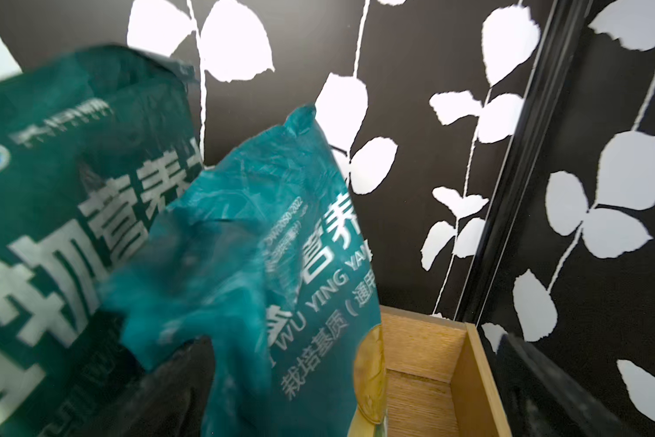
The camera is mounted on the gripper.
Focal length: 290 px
Query: Say whether the arm needs to shift left or right to align with the green fertilizer bag at (67, 155). Answer in a sentence.
Result: The side of the gripper that the green fertilizer bag at (67, 155) is on is the left.
Query: how far up or down should you move the gripper, in its own frame, to line up on the green fertilizer bag at (67, 155)? No need to be exact. Answer in a sentence.
Result: In the gripper's own frame, the green fertilizer bag at (67, 155)'s up/down displacement from the approach line is 2 inches up.
Query: From where this photo was taken, how far away is the green fertilizer bag at (67, 155)? No need to be exact. Answer in a sentence.
Result: From the lens, the green fertilizer bag at (67, 155) is about 4 inches away.
